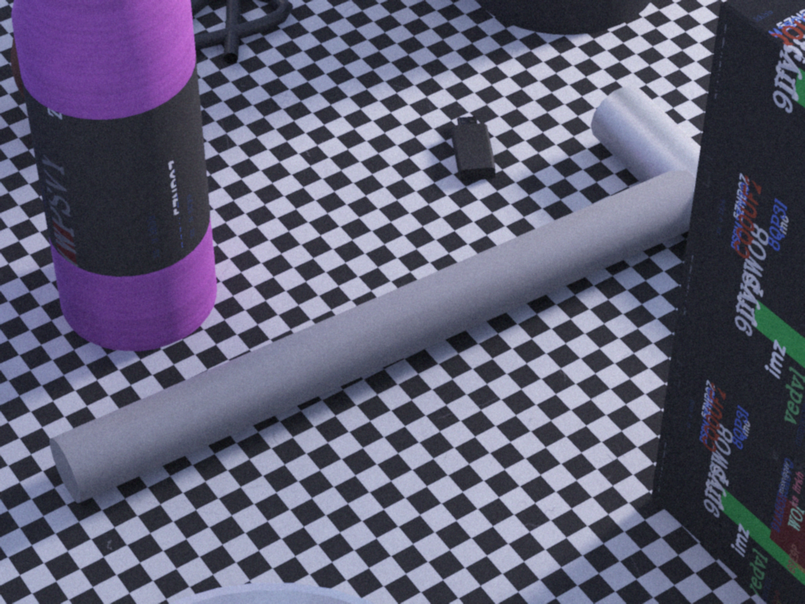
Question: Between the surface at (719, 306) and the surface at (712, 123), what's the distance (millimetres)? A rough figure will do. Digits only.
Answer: 67

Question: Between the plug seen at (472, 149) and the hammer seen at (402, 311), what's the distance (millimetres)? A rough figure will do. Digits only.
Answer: 112

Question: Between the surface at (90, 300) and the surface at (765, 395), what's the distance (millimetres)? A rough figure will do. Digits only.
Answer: 258

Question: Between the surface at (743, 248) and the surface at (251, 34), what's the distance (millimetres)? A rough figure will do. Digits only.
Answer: 347

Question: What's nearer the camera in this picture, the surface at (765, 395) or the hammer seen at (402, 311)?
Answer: surface at (765, 395)

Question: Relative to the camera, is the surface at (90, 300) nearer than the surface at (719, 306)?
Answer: no

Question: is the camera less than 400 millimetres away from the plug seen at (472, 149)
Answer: no

